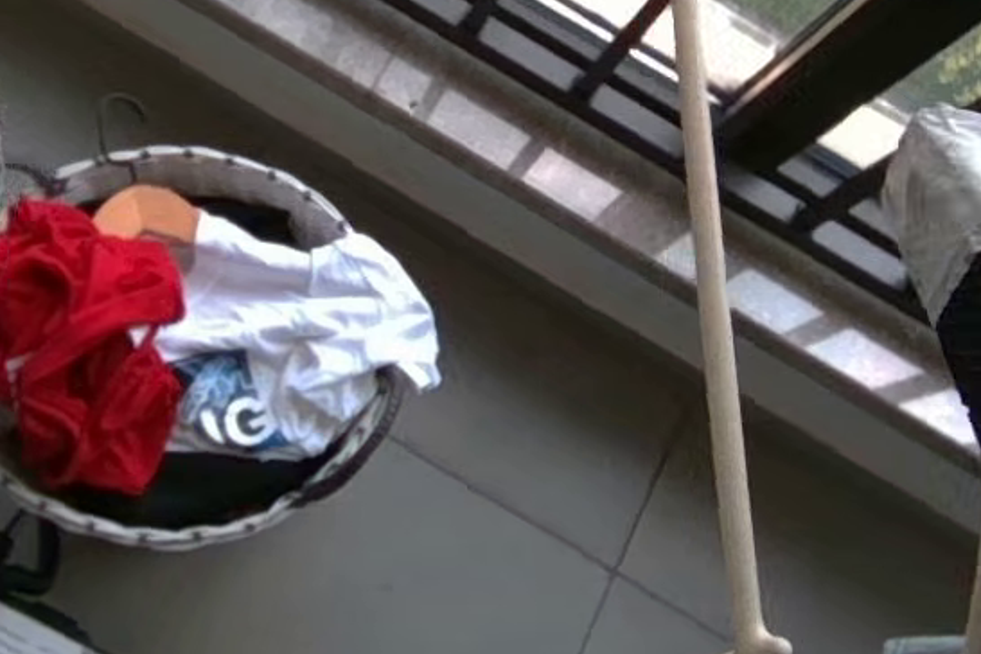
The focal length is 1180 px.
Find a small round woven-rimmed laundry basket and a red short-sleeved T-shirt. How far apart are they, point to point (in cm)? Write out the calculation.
Small round woven-rimmed laundry basket: at (211, 171), depth ≈ 106.9 cm
Red short-sleeved T-shirt: at (74, 347), depth ≈ 87.5 cm
Offset across the image ≈ 15.3 cm
Depth offset = 106.9 - 87.5 = 19.4 cm
Total distance = √(offset across the image² + depth offset²) = √(15.3² + 19.4²) = 24.7 cm
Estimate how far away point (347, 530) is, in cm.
128.4
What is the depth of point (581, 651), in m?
1.282
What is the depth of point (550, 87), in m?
1.143
